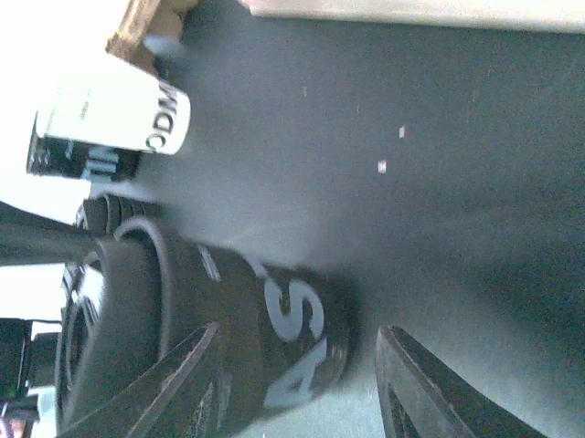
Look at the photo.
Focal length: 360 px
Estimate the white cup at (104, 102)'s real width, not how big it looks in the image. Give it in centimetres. about 7.3 centimetres
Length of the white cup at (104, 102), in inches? about 4.5 inches
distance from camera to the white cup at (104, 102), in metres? about 0.285 metres
